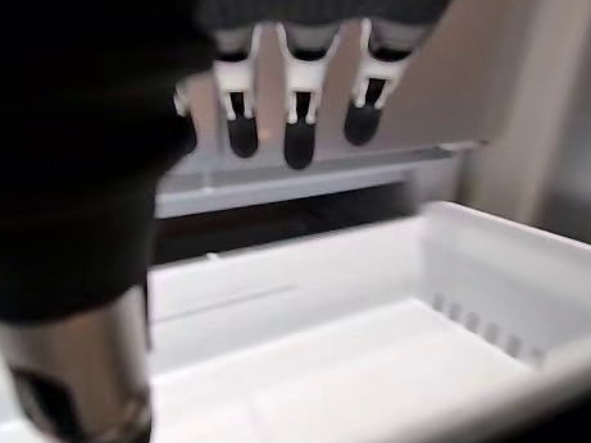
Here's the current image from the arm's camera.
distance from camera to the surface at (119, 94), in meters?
Approx. 0.05 meters
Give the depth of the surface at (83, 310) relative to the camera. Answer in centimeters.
Approx. 7 centimeters
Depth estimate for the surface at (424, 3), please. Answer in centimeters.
Approx. 8 centimeters
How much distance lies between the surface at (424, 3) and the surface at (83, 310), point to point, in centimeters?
Approx. 9 centimeters
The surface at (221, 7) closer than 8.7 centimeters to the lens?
Yes
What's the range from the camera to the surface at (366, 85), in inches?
Approx. 6 inches
